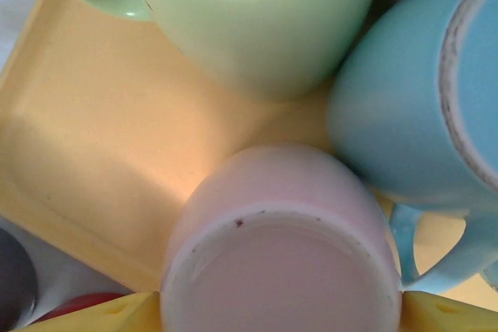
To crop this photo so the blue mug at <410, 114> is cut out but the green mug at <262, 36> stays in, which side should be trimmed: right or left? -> right
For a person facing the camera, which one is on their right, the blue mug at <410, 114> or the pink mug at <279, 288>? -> the pink mug
